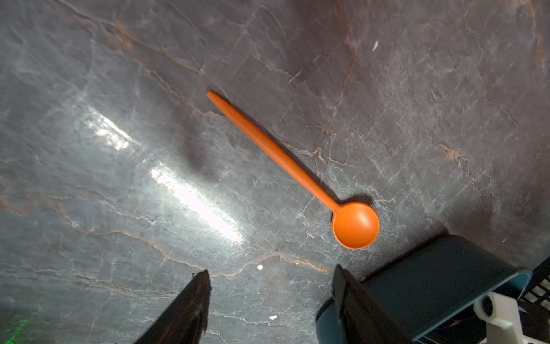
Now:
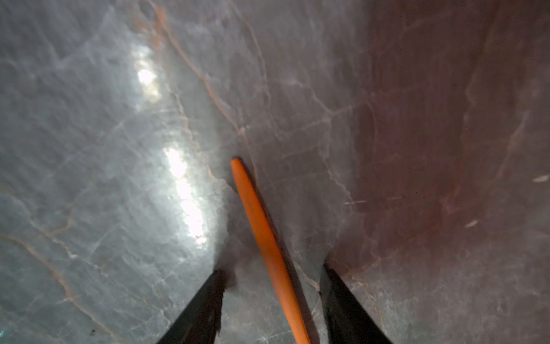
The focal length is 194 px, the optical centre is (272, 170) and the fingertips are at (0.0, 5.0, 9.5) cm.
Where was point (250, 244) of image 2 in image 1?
[251, 146]
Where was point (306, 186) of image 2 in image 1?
[259, 84]
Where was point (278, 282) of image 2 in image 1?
[284, 164]
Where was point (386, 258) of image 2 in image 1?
[338, 104]
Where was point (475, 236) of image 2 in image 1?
[384, 53]
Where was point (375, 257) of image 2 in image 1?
[331, 108]
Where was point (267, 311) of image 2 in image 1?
[289, 191]
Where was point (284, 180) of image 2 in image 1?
[244, 88]
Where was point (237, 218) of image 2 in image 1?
[232, 132]
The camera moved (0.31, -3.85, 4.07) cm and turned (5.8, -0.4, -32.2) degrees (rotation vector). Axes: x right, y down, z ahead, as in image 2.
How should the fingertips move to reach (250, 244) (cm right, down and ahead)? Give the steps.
Same point in image 1: (251, 146)
Lens distortion: small
Without the rotation = (251, 146) rotated by (-5.8, 0.4, 32.2) degrees = (263, 158)
Shift in y = 158 - 244 = -86 px
Pixels from centre = 158 - 170 = -12 px
Depth = (focal length · move down - pixels from centre · move ahead) / shift = (194 · (-3.85) - (-12) · 4.07) / (-86) = (-746.9 - (-48.84)) / (-86) = -698.06 / (-86) = 8.1 cm
Right of the camera ≈ -0.9 cm
Down from the camera ≈ 2.9 cm
Offset = (right, down, depth) - fingertips = (-0.9, 2.9, 8.1) - (0.0, 5.0, 9.5) = (-0.9, -2.1, -1.4) cm
If I closed now, would that point be between the fingertips? no
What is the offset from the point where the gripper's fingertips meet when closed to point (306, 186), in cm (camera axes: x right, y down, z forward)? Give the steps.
Same point in image 1: (259, 84)
Lens distortion: small, but non-square pixels can throw off triangulation
Depth by eye ≈ 7.7 cm
Right of the camera = (x - centre x) · depth / focal length = (306 - 272) · 7.7 / 194 = 1.3 cm
Down from the camera = (y - centre y) · depth / focal length = (186 - 170) · 7.7 / 194 = 0.6 cm
Offset = (right, down, depth) - fingertips = (1.3, 0.6, 7.7) - (0.0, 5.0, 9.5) = (1.3, -4.4, -1.8) cm
If I closed now, would that point be between the fingertips? no
